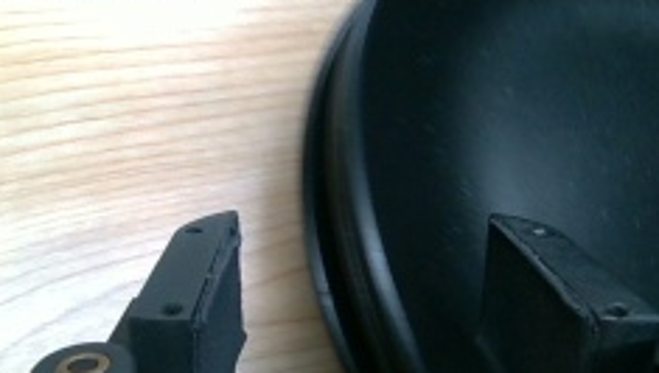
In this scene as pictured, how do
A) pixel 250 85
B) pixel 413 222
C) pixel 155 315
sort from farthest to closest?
pixel 250 85, pixel 413 222, pixel 155 315

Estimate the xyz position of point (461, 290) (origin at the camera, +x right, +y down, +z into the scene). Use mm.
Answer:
(26, 21, 122)

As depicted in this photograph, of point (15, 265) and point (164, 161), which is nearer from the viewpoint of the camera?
point (15, 265)

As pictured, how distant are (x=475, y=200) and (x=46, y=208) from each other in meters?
0.099

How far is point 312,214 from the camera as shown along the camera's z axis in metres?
0.110

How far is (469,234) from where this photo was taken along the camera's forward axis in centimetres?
13.5

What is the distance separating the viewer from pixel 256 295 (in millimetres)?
142

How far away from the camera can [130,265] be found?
0.136 meters

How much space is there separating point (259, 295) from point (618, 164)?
4.23 inches

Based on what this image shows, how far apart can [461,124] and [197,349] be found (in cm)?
9.9

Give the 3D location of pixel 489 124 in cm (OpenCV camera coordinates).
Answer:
(4.0, -1.5, 15.7)

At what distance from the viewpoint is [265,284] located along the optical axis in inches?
5.67

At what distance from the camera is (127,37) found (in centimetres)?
16.8

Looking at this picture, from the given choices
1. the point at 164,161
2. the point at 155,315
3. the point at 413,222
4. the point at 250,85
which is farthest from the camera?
the point at 250,85

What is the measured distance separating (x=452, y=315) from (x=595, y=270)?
0.124 ft

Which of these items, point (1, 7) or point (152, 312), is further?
point (1, 7)

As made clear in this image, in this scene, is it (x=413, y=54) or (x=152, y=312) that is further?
(x=413, y=54)

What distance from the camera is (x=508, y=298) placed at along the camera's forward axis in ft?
0.296

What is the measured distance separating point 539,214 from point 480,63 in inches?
1.65

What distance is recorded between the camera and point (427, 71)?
5.66 inches

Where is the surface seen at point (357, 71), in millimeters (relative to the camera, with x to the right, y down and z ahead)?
(5, -20, 107)

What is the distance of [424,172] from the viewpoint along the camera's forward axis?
13.2 cm

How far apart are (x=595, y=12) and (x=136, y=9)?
0.133 metres
